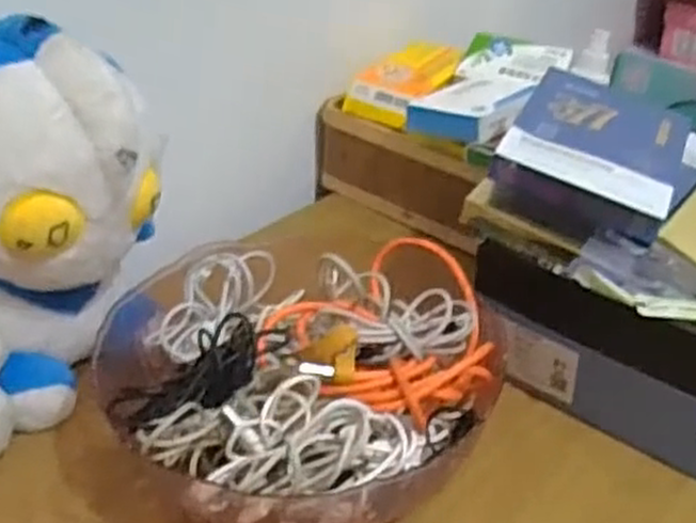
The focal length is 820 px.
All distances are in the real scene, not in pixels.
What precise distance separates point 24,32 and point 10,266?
0.142 meters

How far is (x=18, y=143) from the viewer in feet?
1.551

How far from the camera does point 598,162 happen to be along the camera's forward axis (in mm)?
544

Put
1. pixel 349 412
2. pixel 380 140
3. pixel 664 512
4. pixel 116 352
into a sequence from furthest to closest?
pixel 380 140 > pixel 116 352 > pixel 664 512 > pixel 349 412

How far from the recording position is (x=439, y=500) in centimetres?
51.4

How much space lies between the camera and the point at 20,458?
54.7 centimetres

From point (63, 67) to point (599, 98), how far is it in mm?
381

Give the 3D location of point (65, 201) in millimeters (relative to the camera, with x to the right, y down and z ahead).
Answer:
(-165, -35, 492)

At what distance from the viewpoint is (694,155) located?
2.066ft

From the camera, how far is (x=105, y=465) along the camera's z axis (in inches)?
21.02

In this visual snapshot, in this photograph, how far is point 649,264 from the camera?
533 millimetres

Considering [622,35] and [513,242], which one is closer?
[513,242]

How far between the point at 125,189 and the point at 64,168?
0.039m

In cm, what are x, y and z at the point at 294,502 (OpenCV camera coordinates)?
(-3.0, 13.3, 45.5)

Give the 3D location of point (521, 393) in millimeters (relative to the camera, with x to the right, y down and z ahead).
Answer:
(127, 97, 596)

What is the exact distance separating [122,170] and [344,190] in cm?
38.7

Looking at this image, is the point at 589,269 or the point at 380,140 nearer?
the point at 589,269

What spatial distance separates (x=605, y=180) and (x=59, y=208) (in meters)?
0.339

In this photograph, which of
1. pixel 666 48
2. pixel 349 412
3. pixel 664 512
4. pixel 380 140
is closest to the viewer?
pixel 349 412

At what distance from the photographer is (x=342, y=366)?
1.603 feet

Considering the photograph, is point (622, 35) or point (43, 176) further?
point (622, 35)

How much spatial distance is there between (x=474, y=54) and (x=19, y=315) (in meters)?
0.489

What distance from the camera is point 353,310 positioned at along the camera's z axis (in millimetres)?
551
